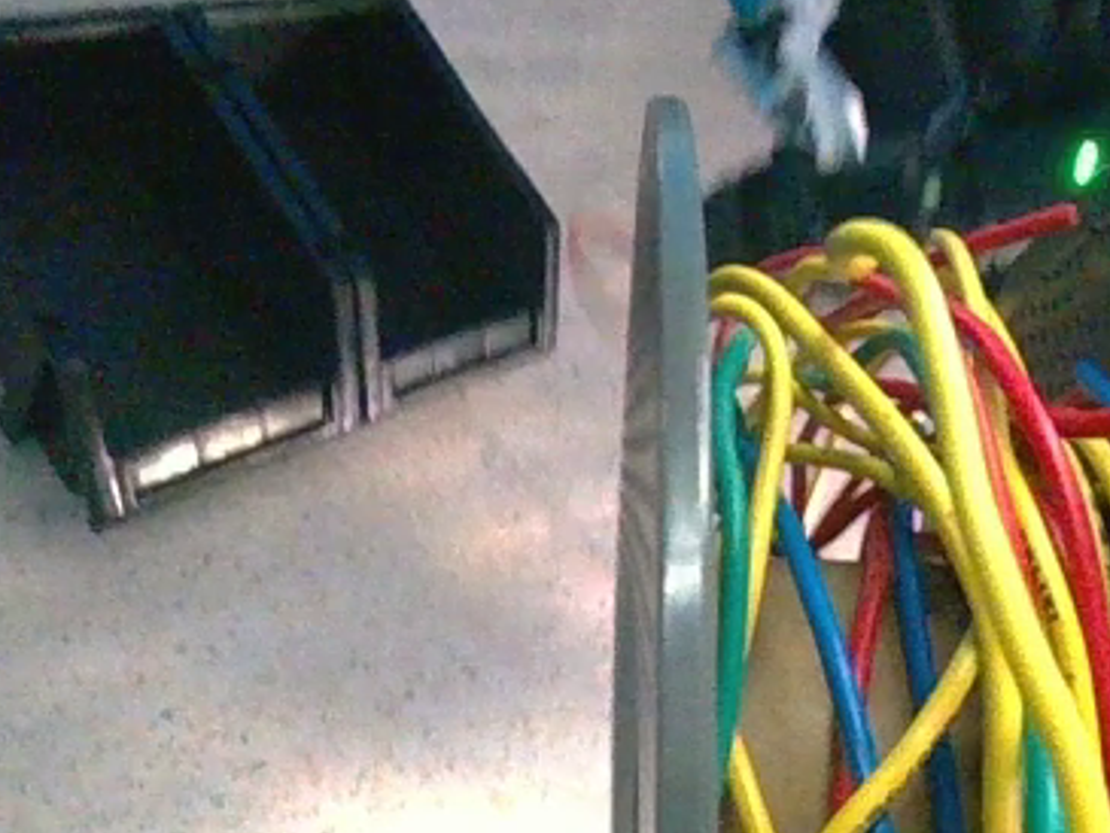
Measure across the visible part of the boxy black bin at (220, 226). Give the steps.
Physical size ≈ 18.1 cm
Edge pixels: (131, 10), (302, 443)
Apparent size = sqrt((302 - 131)^2 + (443 - 10)^2) = 466 px
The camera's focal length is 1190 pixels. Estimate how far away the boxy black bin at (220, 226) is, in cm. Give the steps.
Distance from the camera = focal length * physical size / apparent size = 1190 * 18.1 / 466 = 46.2 cm
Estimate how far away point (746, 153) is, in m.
0.807
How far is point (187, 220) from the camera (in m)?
0.507
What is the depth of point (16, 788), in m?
0.401
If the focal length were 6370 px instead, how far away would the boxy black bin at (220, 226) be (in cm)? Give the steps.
Distance from the camera = focal length * physical size / apparent size = 6370 * 18.1 / 466 = 247.4 cm
